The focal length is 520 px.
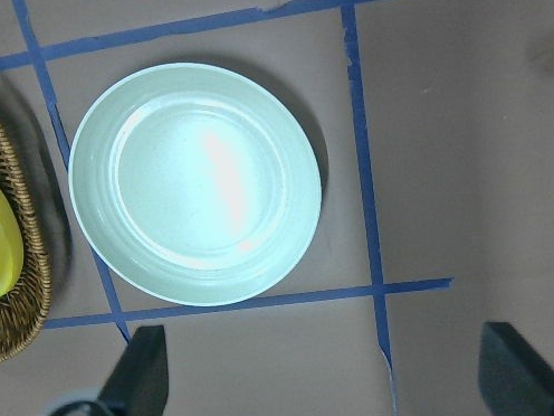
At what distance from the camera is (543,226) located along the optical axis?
414 millimetres

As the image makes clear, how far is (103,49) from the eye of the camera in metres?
0.40

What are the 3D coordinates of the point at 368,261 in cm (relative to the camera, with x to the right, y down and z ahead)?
(7.7, 4.5, 43.9)

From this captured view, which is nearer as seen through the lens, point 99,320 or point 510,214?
point 510,214

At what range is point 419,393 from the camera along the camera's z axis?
484 mm

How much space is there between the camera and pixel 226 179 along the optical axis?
417mm

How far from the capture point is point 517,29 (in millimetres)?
364

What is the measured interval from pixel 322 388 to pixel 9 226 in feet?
1.01

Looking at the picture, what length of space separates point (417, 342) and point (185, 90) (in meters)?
0.29

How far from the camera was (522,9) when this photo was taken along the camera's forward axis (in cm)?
35.9

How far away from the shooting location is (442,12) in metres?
0.36

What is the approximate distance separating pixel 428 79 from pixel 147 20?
0.21m

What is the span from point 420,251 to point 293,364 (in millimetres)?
160

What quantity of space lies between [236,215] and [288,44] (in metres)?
0.14

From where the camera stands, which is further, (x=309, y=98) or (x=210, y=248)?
(x=210, y=248)

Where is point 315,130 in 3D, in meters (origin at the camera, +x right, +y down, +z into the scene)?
(0.030, -0.060, 0.403)

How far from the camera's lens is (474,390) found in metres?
0.48

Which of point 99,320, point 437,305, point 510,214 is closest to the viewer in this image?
point 510,214

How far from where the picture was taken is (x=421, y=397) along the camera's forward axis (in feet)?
1.59

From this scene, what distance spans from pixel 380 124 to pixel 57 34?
0.25 meters

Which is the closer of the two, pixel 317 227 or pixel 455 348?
pixel 317 227

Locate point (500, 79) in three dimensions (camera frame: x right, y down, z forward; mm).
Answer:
(163, -93, 377)

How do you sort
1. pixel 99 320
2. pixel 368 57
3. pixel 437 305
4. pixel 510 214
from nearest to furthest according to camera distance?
pixel 368 57
pixel 510 214
pixel 437 305
pixel 99 320
